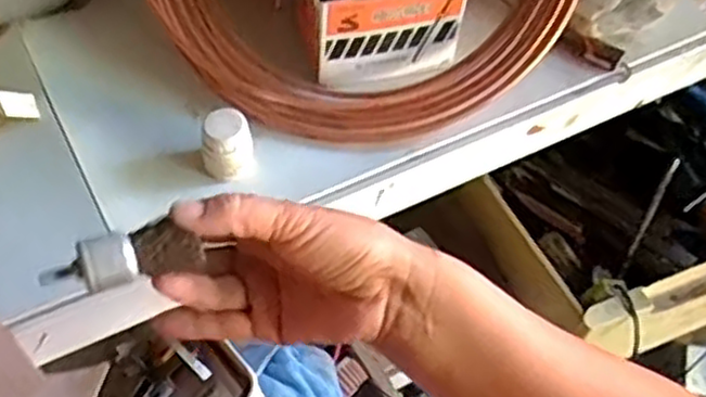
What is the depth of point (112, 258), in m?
0.367
